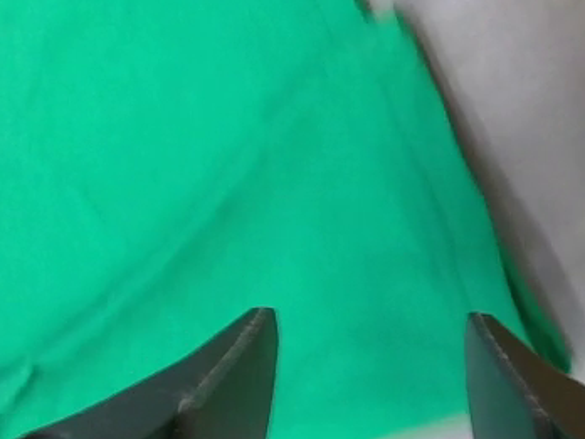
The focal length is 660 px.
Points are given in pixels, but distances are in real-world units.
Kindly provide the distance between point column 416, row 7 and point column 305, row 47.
approx. 4.2 centimeters
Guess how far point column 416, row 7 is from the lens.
approx. 18.8 centimeters
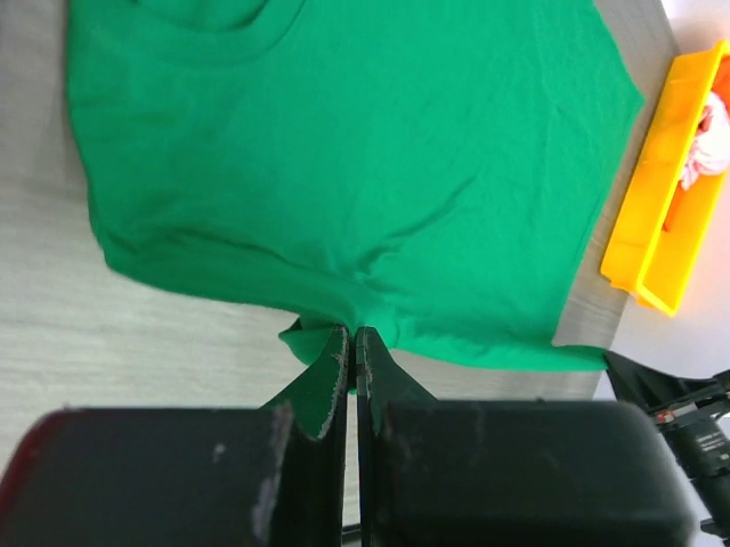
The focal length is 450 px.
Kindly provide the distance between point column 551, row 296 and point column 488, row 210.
approx. 20.4 centimeters
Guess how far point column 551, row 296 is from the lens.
approx. 58.3 centimeters
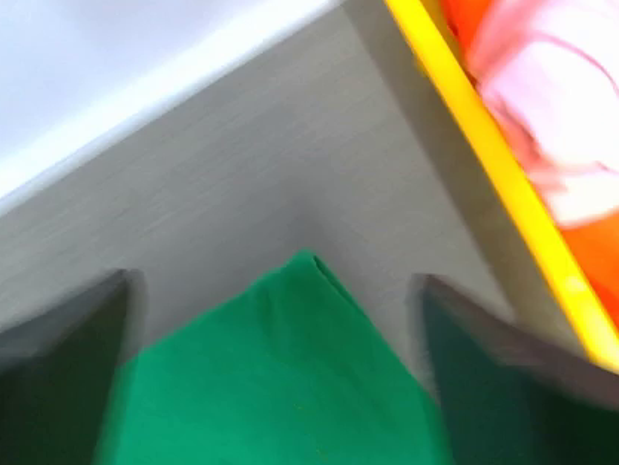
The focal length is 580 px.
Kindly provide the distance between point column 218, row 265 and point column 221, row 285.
approx. 1.2 centimeters
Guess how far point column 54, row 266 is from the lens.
approx. 34.8 centimeters
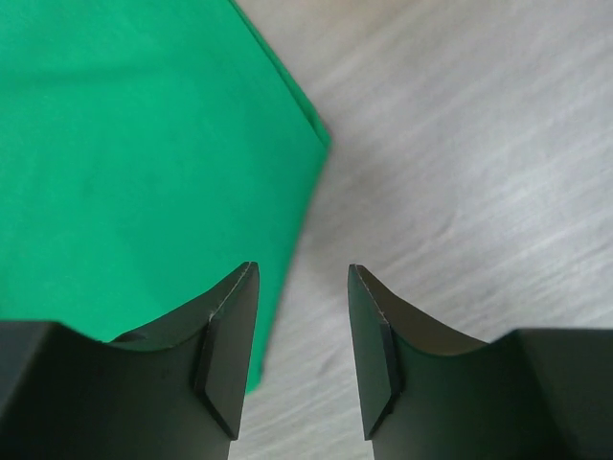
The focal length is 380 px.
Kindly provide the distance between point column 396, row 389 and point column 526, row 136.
approx. 16.3 centimeters
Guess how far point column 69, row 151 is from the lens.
approx. 25.4 centimeters
